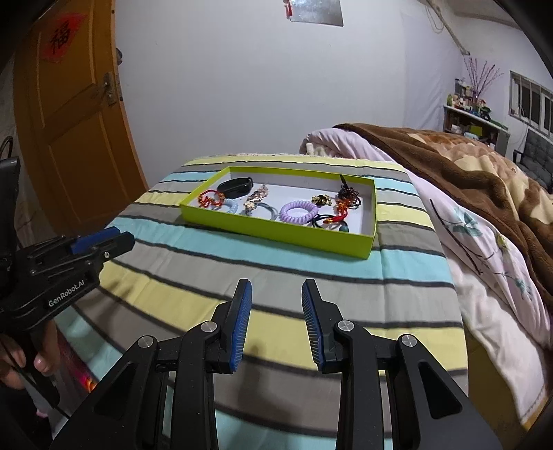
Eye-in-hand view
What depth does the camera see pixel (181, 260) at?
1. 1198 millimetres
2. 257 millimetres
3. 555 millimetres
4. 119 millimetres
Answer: 2
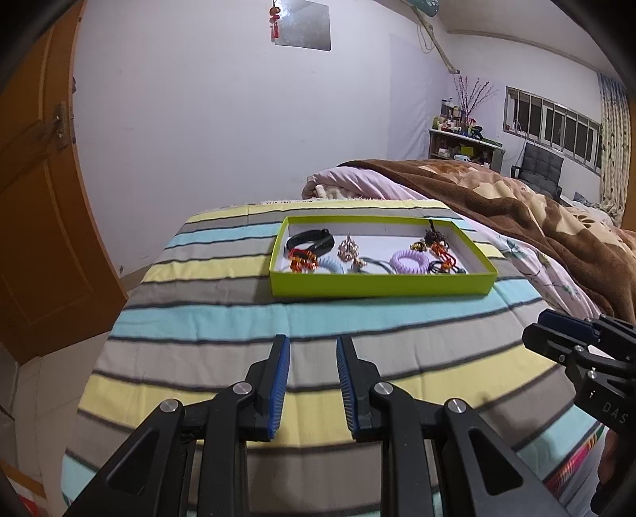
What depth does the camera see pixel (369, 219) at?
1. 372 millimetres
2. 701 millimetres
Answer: 1
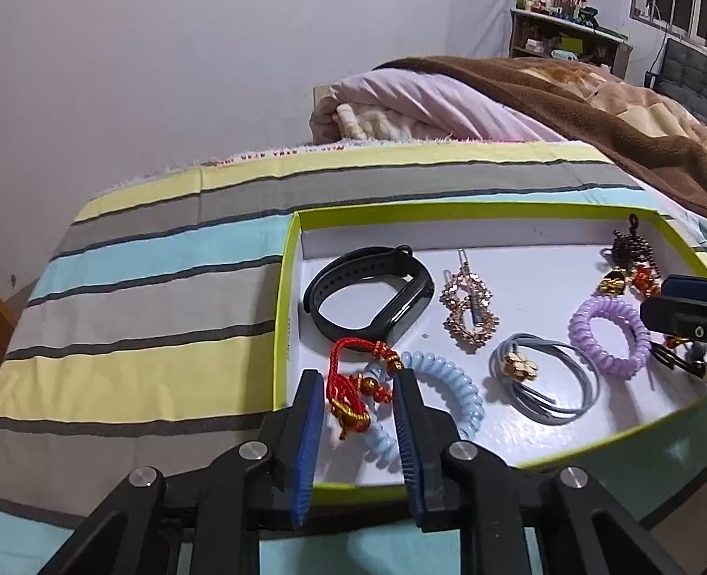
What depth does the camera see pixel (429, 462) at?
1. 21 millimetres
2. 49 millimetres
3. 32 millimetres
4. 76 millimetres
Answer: 4
